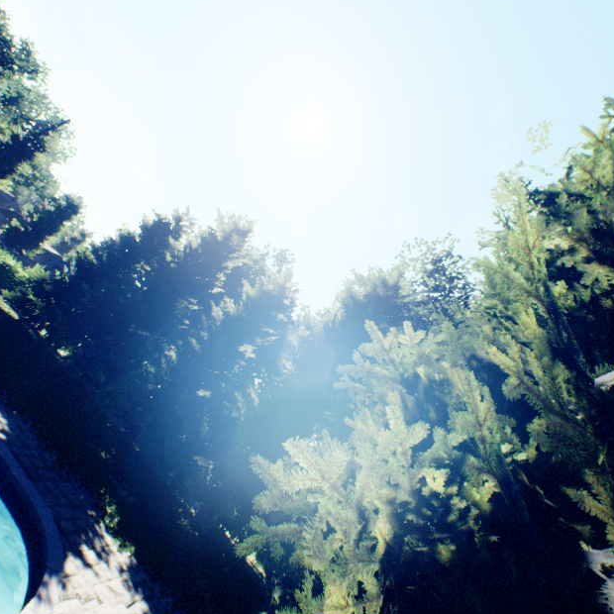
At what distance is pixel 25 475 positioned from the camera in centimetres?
655

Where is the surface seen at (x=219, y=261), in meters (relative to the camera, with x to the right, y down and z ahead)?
(-5.69, -2.92, 20.54)

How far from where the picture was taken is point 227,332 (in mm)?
17353

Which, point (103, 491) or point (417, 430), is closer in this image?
point (417, 430)

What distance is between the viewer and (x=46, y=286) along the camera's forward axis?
1848cm

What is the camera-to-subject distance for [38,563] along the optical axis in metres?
5.30

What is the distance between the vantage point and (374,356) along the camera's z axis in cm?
607

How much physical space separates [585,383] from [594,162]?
4714mm

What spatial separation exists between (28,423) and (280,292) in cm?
1149

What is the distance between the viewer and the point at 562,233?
20.7ft

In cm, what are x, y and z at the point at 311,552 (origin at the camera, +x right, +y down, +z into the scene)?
(4, 228, 294)

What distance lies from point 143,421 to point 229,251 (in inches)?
440

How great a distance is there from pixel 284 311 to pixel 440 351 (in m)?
13.6

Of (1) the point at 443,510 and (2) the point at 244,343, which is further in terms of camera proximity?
(2) the point at 244,343

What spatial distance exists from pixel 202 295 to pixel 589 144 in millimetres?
38259

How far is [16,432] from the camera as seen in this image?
7824 millimetres

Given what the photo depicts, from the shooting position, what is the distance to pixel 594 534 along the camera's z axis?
178 inches

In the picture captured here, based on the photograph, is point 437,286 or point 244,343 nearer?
point 244,343

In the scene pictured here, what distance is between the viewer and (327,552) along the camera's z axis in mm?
3059

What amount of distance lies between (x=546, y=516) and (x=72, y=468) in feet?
34.1

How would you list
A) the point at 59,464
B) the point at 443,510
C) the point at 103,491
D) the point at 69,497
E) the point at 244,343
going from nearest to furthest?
the point at 443,510 → the point at 69,497 → the point at 59,464 → the point at 103,491 → the point at 244,343

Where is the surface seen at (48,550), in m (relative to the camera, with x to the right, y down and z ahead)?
(-4.38, 4.11, 5.35)

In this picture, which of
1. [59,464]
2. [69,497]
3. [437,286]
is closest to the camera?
[69,497]
